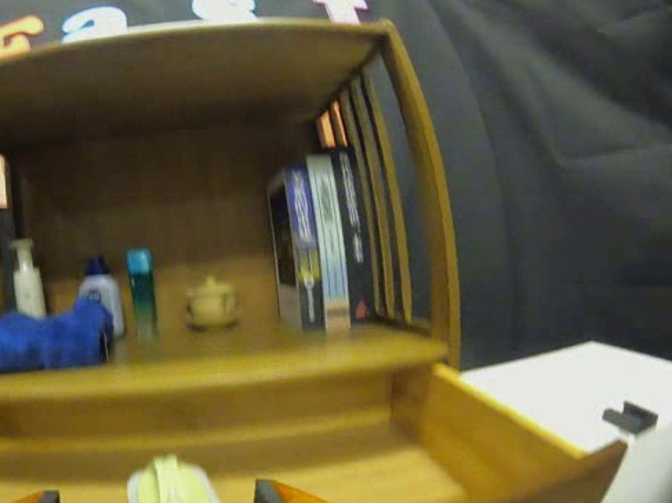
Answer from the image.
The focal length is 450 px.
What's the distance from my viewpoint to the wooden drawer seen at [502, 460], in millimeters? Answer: ~329mm
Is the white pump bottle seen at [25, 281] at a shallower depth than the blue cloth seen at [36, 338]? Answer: Nope
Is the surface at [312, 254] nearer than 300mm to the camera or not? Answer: Nope
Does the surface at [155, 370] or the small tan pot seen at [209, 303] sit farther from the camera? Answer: The small tan pot seen at [209, 303]
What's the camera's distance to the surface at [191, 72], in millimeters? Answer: ~518mm
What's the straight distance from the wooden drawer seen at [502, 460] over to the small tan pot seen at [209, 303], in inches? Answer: ~20.1in
